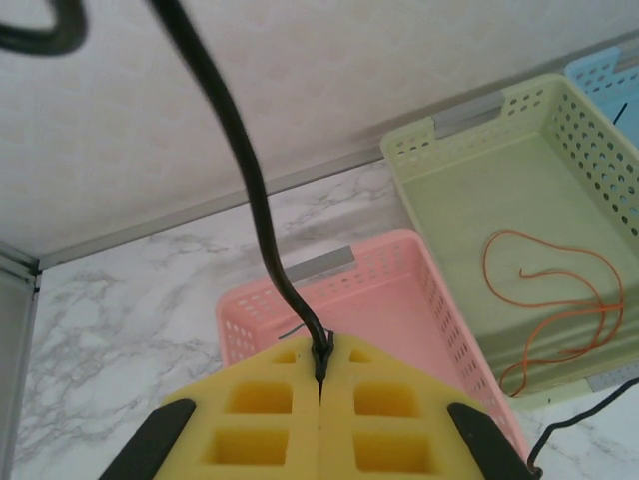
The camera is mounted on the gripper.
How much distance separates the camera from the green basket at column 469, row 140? About 457 mm.
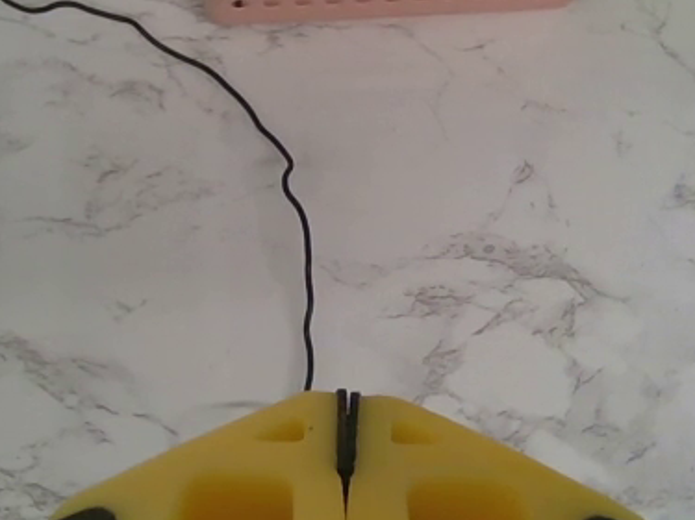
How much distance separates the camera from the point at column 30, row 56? About 328 mm.
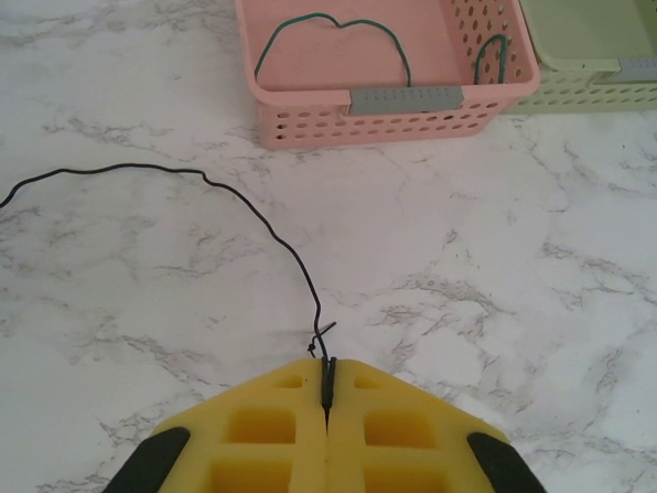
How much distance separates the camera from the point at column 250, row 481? About 61 mm.
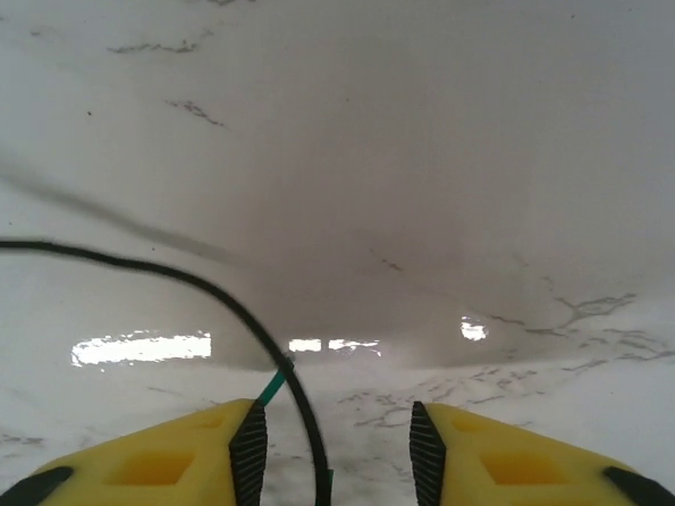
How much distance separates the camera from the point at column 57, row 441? About 114 mm.
